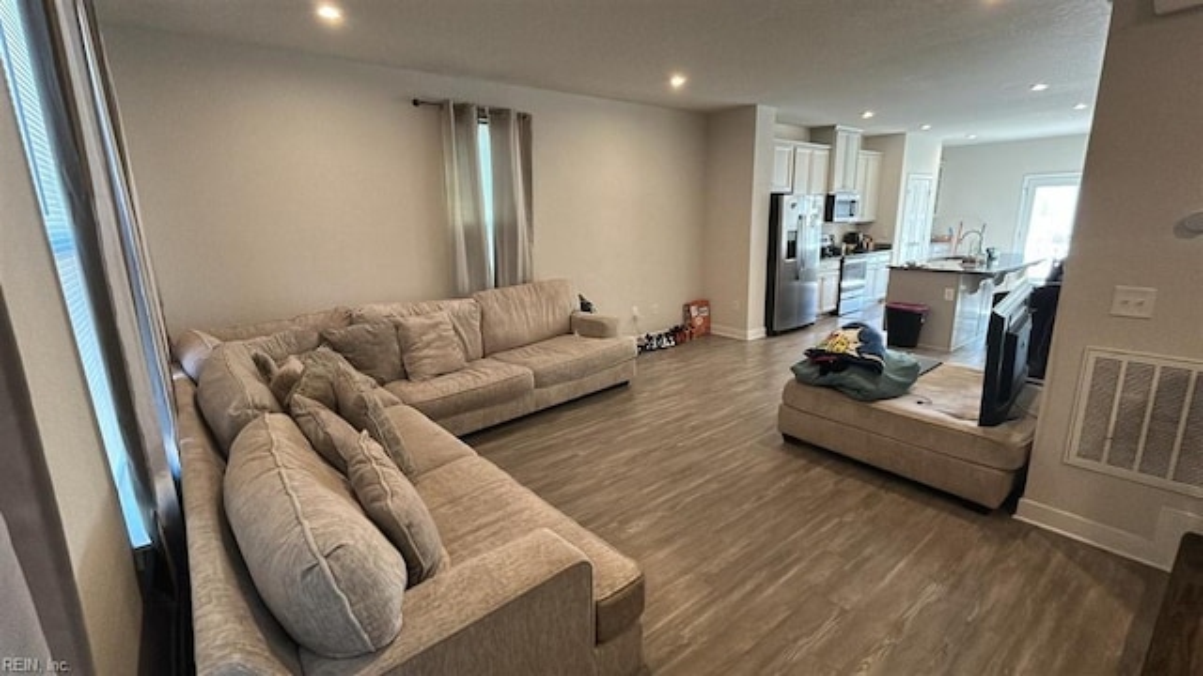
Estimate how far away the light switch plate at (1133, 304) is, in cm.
227.5
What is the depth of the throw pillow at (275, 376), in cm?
222.7
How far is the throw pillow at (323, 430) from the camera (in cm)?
182.9
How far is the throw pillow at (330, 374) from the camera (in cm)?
220.5
